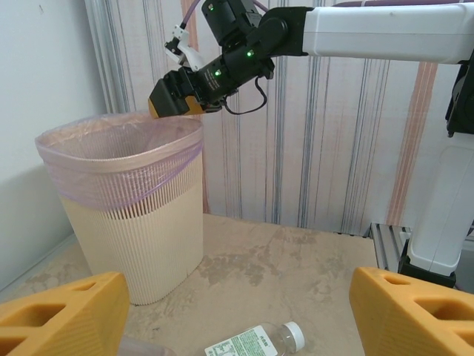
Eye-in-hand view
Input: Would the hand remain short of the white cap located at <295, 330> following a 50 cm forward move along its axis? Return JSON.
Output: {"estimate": false}
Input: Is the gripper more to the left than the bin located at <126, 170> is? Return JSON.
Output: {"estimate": false}
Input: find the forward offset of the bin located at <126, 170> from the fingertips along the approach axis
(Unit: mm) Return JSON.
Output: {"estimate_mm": 296}
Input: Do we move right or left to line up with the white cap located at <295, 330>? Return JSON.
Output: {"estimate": "right"}
